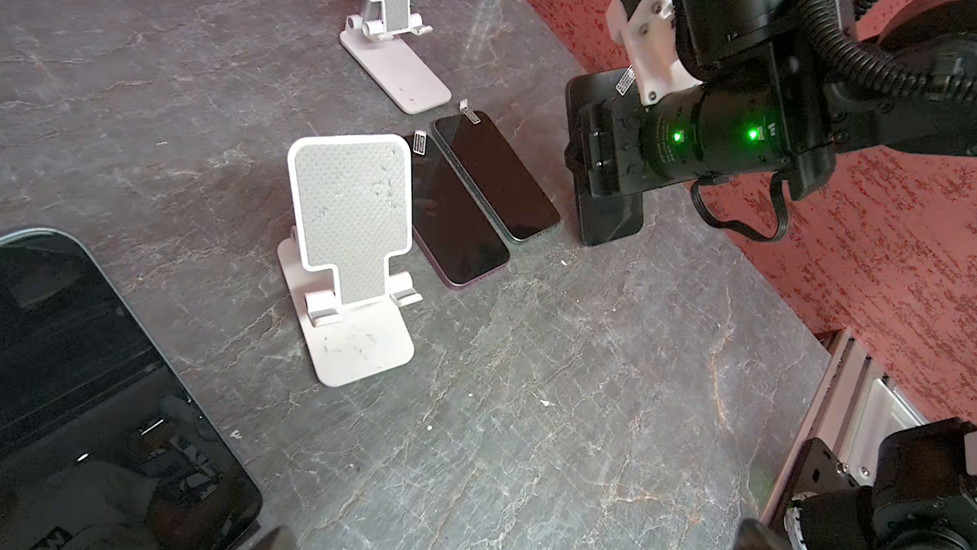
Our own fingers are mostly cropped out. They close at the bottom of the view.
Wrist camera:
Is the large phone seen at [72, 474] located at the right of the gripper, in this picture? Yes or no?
No.
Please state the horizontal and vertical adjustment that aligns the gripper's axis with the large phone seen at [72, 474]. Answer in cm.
15.4 centimetres to the left and 3.3 centimetres down.
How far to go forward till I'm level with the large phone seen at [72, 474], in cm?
About 4.7 centimetres.
